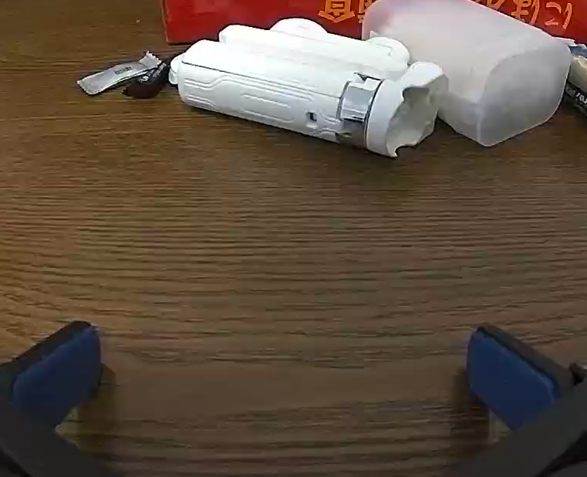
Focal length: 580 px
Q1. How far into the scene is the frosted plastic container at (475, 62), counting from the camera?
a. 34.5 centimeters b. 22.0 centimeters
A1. b

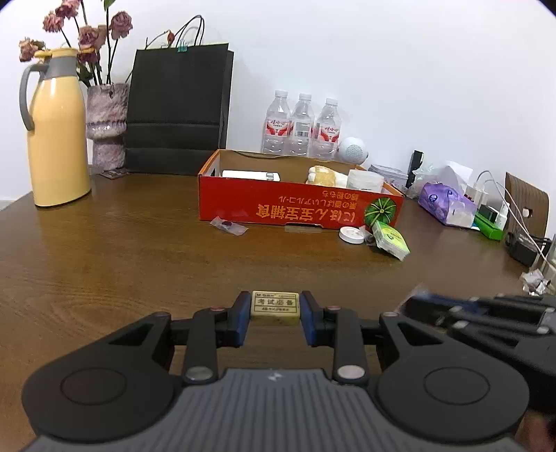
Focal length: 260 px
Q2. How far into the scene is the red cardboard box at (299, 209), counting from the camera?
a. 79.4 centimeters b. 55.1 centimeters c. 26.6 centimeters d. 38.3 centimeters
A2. d

